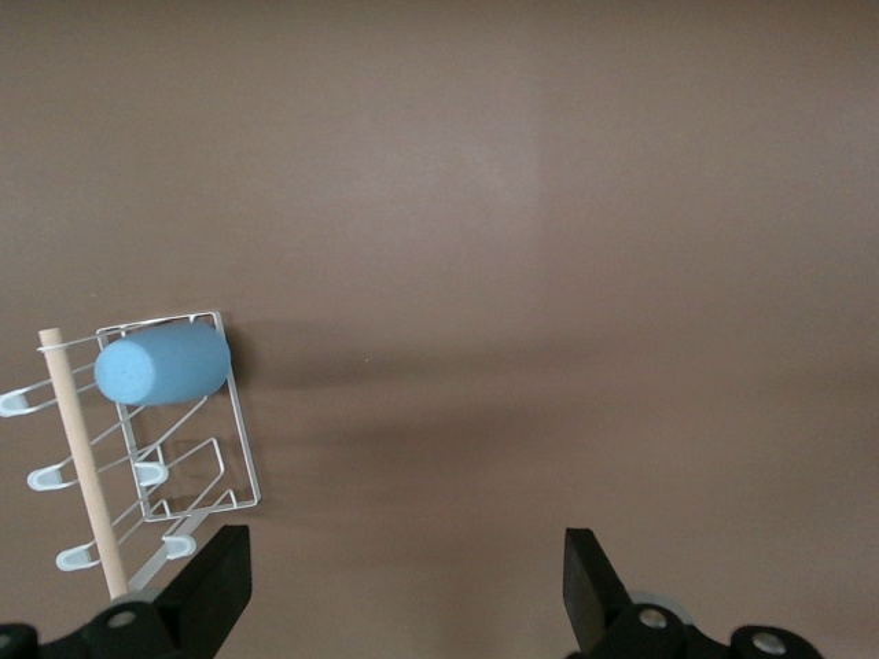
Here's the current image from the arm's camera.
I want to know the distance between the gripper fingertips and the pale wooden dowel seen at (50, 337). Answer: 37.9 centimeters
The light-blue cup seen at (166, 364) sits on which side of the fingers, left or right? Answer: left
In the direction the gripper is pointing, how far off is the light-blue cup seen at (166, 364)? Answer: 28.5 centimeters
How far is the light-blue cup seen at (166, 364) from the tool's pointing line, up or down, in the wrist camera image? Answer: up by 1.3 centimeters
